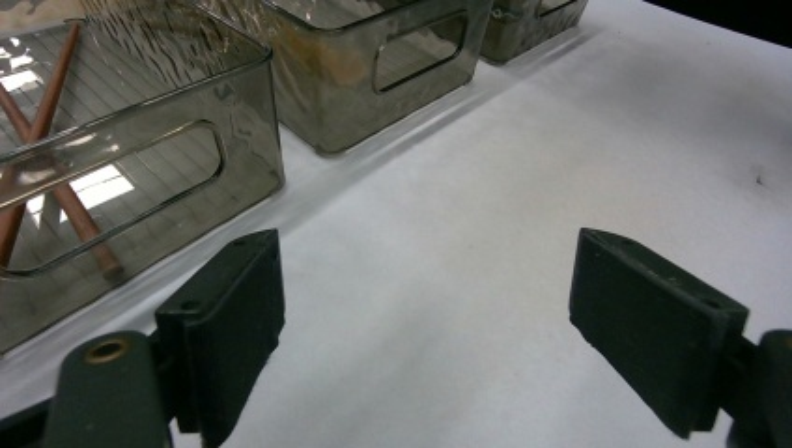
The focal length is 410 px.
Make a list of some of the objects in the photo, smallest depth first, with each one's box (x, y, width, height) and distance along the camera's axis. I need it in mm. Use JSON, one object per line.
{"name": "transparent gray plastic bin", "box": [0, 0, 284, 353], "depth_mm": 147}
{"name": "brown wooden stick", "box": [0, 22, 123, 256], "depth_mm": 182}
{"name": "transparent gray plastic bin", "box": [196, 0, 295, 155], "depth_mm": 205}
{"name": "transparent gray plastic bin", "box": [482, 0, 105, 65], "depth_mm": 315}

